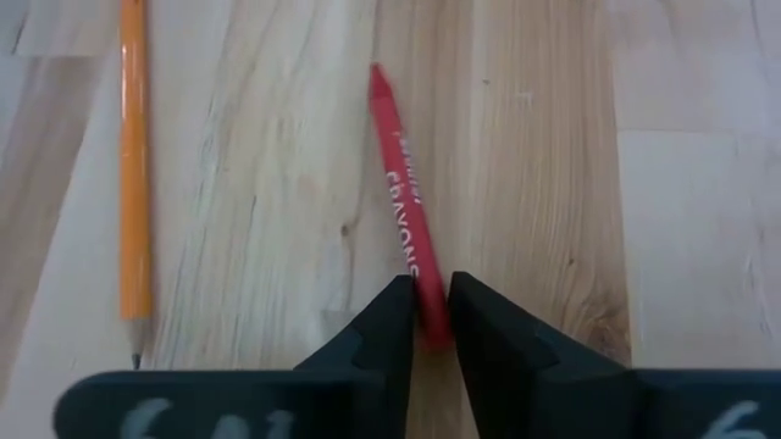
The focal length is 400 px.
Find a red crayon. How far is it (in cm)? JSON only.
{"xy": [403, 200], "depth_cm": 9.8}
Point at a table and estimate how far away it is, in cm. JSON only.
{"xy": [244, 183], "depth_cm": 10.7}
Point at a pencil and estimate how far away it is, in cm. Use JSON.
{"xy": [134, 159], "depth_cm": 11.2}
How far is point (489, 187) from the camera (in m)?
0.101
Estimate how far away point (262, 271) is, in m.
0.101
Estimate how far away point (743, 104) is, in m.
0.102
